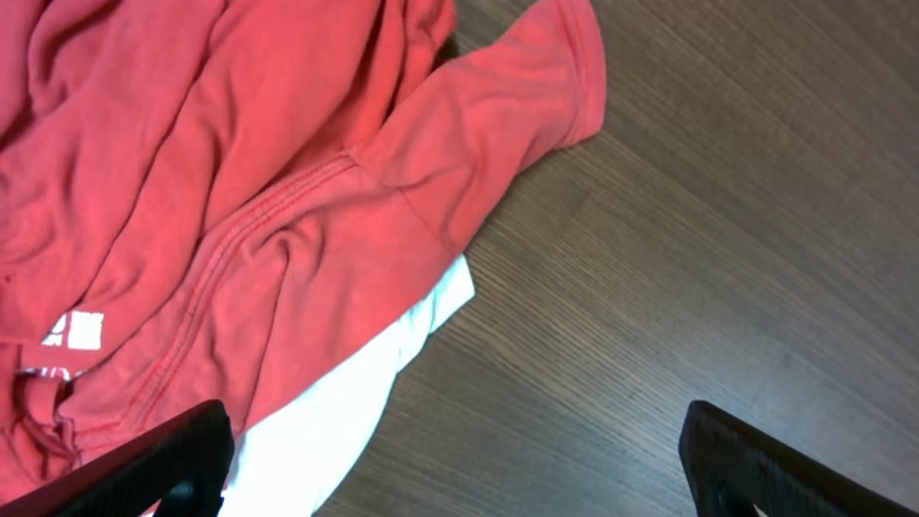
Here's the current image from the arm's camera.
Measured at the fingertips, my distance to the red garment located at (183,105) is 0.16 m.
The lateral move that lines the hand up with the sleeve located at (509,105) is 0.02 m right.
Counting only the direction the gripper points, the sleeve located at (509,105) is ahead of the jaw tips by 0.14 m.
